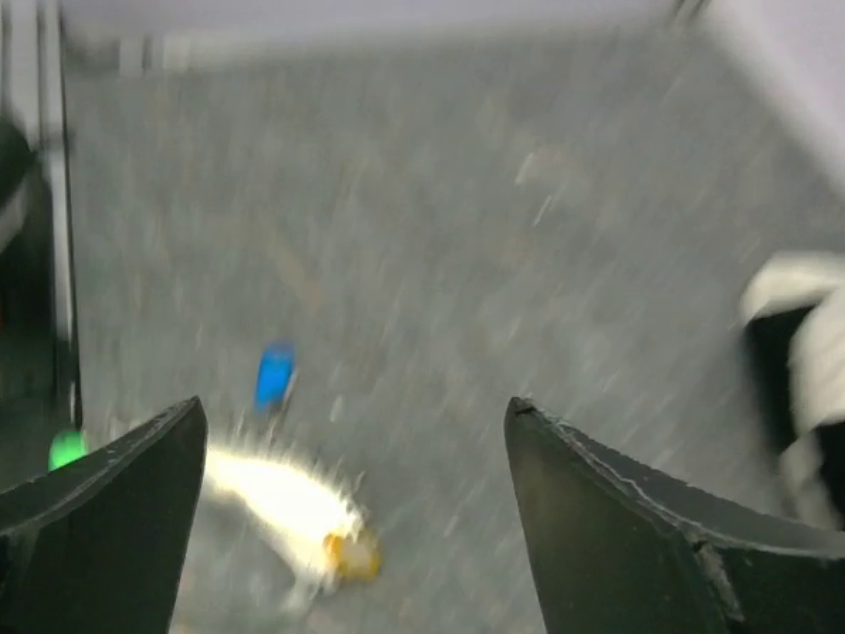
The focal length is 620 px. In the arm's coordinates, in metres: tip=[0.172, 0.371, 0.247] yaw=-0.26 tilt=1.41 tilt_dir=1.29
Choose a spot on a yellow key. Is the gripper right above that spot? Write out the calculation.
Yellow key: at (352, 558)
Where the gripper would land: (309, 575)
Gap right in the image ≈ 0.025 m
Gap up in the image ≈ 0.010 m
Image right, in the arm's axes = (cos(yaw), sin(yaw)) = (cos(-0.26), sin(-0.26)) = (0.966, -0.257)
Image up, in the arm's axes = (-sin(yaw), cos(yaw)) = (0.257, 0.966)
Move = gap right · image right + gap up · image up = 0.025 · (0.966, -0.257) + 0.010 · (0.257, 0.966) = (0.027, 0.003) m
Goal = tip + move = (0.172, 0.371) + (0.027, 0.003) = (0.199, 0.374) m
Distance to move = √(0.027² + 0.003²) = 0.027 m
Lined up (within 0.02 m)? 0.027 ≥ 0.02, so no
